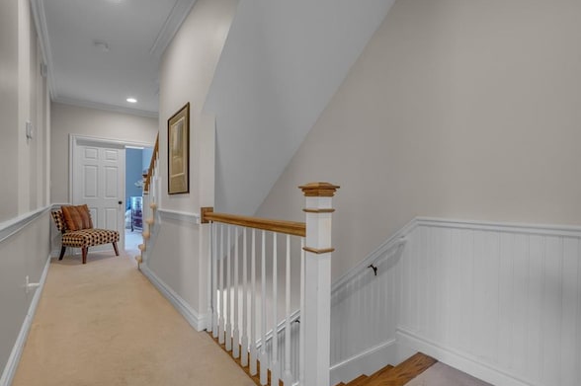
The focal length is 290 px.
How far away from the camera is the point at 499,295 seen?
1724mm

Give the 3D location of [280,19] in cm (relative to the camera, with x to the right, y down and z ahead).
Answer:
(-7, -122, 202)

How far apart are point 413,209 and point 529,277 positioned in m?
0.76

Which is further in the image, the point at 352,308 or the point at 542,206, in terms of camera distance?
the point at 352,308

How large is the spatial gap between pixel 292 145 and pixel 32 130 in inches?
88.8

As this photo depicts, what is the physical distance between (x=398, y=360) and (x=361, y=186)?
1356mm

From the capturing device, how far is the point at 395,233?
2240 millimetres

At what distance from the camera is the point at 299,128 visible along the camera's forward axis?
2859mm

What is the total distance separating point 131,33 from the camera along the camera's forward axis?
284 centimetres

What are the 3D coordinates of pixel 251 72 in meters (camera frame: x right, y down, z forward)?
(-0.30, -0.93, 2.21)

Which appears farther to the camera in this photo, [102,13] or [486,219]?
[102,13]

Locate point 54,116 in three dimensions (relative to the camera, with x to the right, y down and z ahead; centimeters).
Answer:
(-380, -123, 453)

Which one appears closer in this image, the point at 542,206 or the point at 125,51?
the point at 542,206

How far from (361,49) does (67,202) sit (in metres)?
5.01

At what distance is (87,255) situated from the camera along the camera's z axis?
4.59 m

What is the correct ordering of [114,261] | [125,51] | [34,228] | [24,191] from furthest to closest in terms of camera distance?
[114,261]
[125,51]
[34,228]
[24,191]

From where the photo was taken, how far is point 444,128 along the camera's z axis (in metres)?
2.00

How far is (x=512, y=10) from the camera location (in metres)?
1.70

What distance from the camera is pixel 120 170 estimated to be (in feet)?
17.0

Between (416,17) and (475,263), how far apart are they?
179 cm

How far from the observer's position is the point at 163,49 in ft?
10.4

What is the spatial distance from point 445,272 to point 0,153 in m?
2.67

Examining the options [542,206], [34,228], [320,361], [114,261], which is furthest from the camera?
[114,261]
